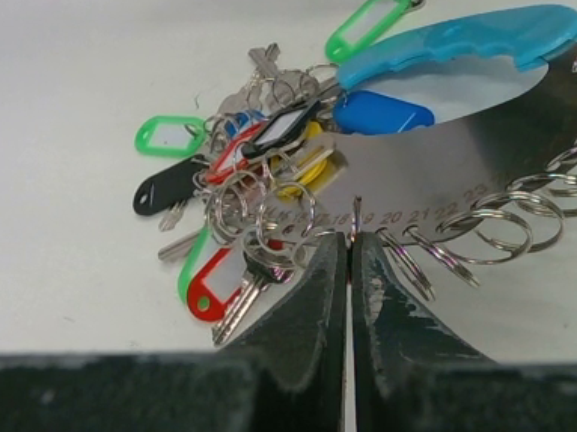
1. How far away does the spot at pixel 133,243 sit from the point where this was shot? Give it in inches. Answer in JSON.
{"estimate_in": 11.6}
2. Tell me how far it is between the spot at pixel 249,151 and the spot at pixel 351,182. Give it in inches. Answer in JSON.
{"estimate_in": 1.9}
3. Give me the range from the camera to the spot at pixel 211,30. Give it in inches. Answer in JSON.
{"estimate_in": 12.9}
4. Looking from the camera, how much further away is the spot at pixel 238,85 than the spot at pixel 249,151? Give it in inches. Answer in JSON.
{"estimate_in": 3.3}
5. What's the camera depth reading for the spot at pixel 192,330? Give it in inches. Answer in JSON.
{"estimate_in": 10.1}
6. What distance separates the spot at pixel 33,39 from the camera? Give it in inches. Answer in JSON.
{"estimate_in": 16.7}
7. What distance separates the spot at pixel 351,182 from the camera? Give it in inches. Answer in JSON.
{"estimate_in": 7.3}
